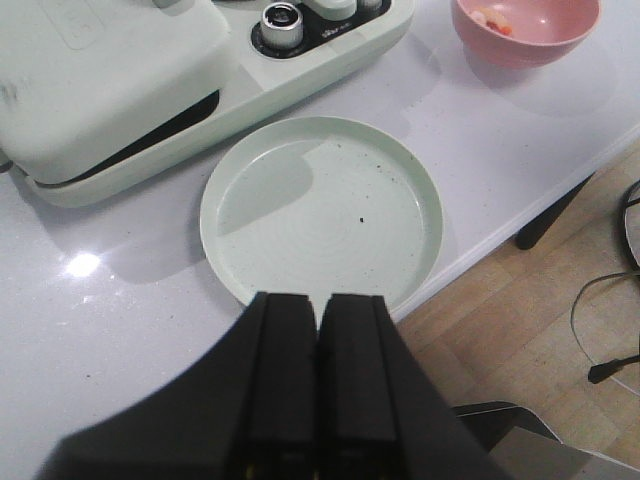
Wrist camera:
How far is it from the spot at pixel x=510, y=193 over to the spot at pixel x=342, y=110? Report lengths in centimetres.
16.3 cm
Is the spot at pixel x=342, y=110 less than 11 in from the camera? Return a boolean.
False
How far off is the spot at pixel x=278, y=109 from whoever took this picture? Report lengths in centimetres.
40.5 cm
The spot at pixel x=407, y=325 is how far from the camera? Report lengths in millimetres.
1155 mm
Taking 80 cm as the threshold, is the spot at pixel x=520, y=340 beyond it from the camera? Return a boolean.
True
